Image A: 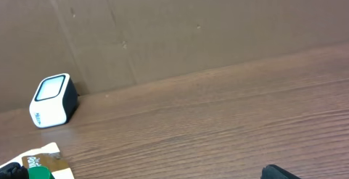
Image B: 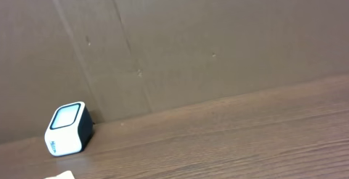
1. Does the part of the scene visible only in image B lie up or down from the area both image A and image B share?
Up.
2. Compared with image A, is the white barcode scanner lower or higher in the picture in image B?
Lower.
